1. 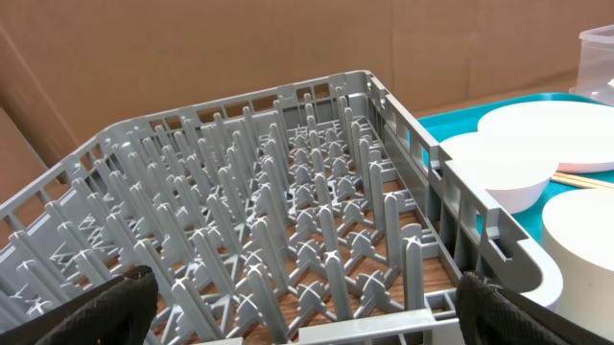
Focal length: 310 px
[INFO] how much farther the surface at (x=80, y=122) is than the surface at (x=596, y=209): 16.7 in
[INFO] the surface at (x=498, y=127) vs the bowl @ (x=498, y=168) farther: The surface at (x=498, y=127)
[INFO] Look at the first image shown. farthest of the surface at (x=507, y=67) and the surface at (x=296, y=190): The surface at (x=507, y=67)
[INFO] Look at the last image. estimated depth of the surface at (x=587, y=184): 13.1 in
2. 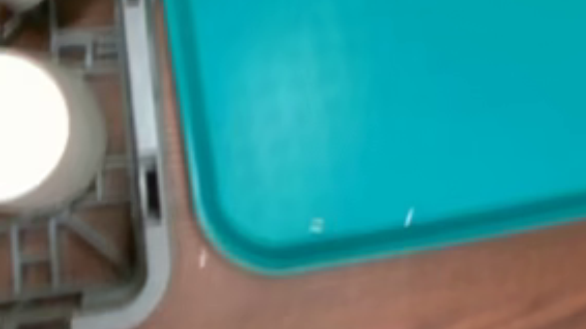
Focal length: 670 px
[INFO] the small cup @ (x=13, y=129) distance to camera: 10.2 in
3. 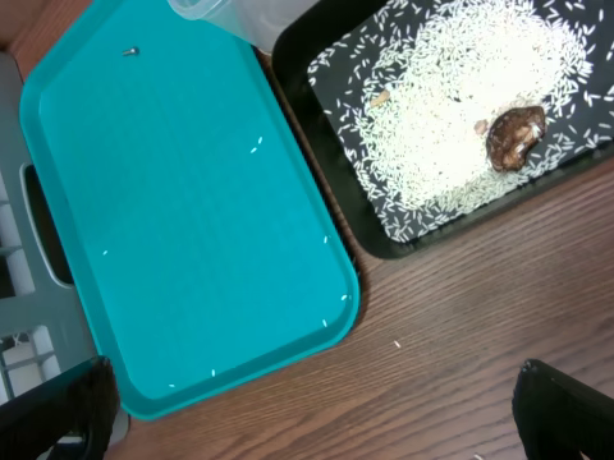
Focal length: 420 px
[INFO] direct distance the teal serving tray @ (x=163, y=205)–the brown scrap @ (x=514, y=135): 12.5 in
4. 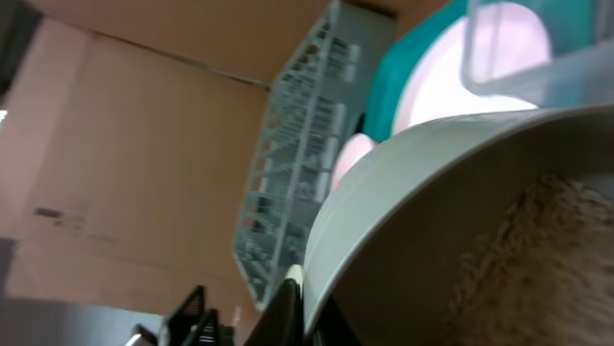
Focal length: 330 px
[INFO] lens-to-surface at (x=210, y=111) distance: 43.4 in
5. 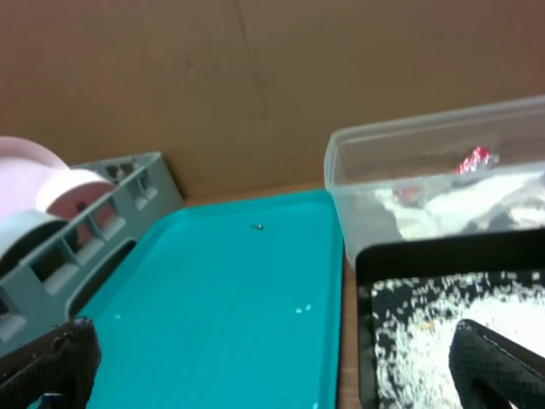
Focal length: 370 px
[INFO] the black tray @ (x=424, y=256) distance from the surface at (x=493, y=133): 8.7 in
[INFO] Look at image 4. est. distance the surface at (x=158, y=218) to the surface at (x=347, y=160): 31.2 in
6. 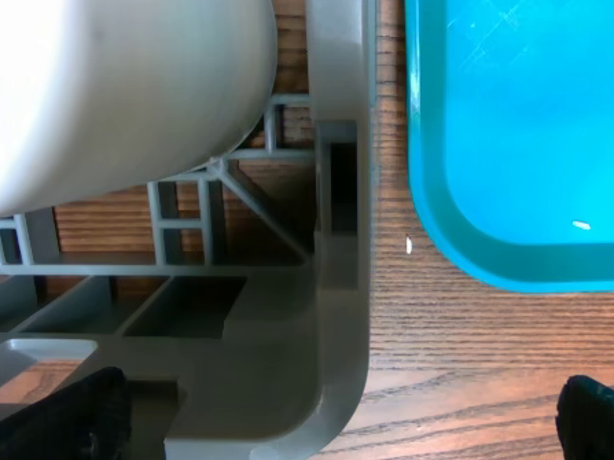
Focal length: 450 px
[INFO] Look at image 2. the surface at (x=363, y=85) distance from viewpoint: 16.1 in
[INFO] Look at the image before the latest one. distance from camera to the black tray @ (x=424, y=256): 14.1 in
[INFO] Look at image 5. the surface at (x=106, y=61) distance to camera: 24.1 in
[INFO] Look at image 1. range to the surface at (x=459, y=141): 15.2 in
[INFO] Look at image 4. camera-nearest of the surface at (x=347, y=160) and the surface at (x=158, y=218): The surface at (x=347, y=160)
